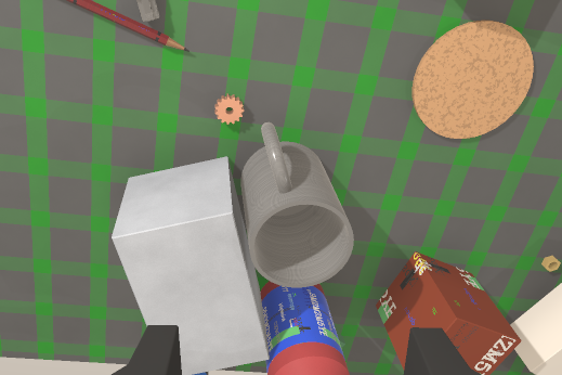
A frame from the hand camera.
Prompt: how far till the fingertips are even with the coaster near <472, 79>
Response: Around 29.0 centimetres

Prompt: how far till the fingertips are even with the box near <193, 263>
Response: Around 19.3 centimetres

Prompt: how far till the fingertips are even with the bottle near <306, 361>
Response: Around 19.2 centimetres

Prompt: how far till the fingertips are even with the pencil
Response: Around 25.6 centimetres

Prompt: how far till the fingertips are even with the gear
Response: Around 27.1 centimetres

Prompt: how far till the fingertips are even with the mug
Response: Around 26.2 centimetres

